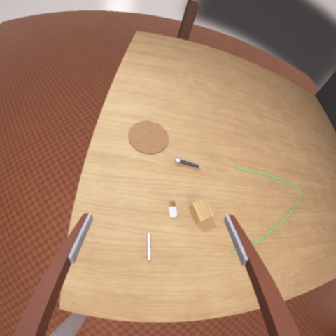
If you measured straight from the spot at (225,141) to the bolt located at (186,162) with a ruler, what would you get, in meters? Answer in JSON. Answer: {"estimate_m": 0.154}
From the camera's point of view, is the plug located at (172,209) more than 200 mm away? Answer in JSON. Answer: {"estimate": true}
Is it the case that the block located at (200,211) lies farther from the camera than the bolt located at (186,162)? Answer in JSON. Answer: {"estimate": false}
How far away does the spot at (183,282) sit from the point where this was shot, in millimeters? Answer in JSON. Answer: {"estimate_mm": 307}
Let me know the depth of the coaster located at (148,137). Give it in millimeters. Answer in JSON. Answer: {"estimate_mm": 437}
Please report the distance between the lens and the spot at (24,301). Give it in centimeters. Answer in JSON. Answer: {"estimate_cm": 70.6}
